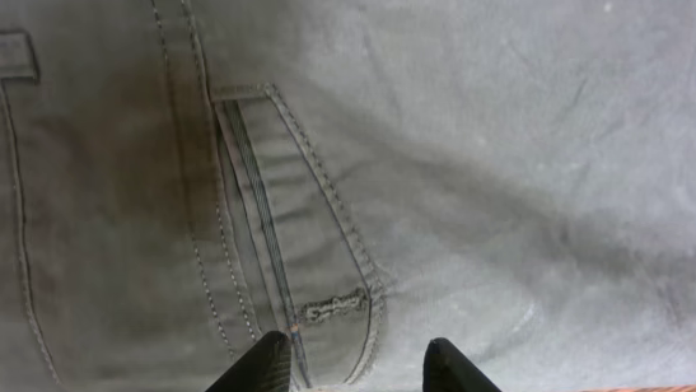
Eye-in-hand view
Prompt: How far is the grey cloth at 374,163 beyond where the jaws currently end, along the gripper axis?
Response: 0.090 m

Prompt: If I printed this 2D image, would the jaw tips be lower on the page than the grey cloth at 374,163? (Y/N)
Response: Y

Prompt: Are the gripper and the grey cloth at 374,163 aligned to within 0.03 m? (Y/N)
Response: Y

